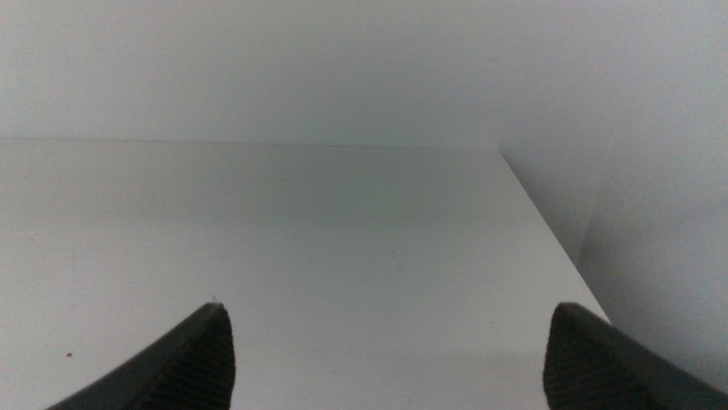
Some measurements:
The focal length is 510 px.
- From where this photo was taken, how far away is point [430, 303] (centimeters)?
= 38
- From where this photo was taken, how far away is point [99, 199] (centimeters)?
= 50
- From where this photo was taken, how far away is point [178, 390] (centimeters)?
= 9
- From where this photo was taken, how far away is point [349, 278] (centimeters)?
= 40
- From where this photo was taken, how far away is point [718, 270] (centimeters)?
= 49
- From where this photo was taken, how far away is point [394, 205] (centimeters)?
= 52
